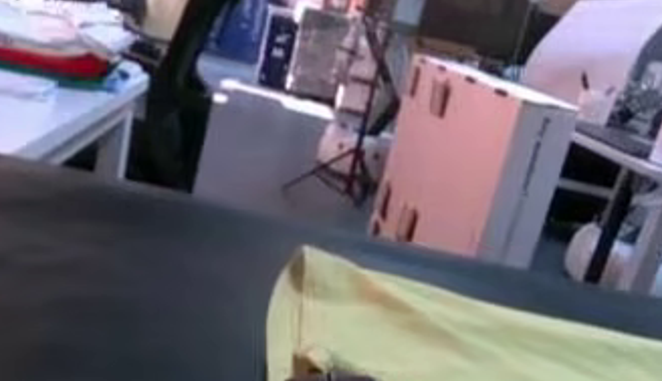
(1) Would you say pixel 610,25 sits under 20 feet away from the camera?
[A] Yes
[B] No
Solution: A
(2) Tell me the distance from the viewpoint to pixel 105,285.
[A] 0.6 feet
[B] 2.5 feet
[C] 5.1 feet
[D] 1.2 feet
Solution: D
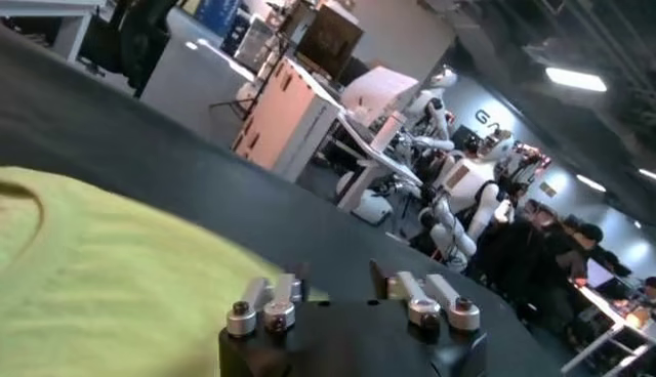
(3) Would you say pixel 283,143 sits under 10 feet away from the camera?
[A] No
[B] Yes
Solution: B
(4) Tell me the distance from the viewpoint to pixel 538,33.
[A] 33.0 feet
[B] 19.4 feet
[C] 56.0 feet
Solution: B
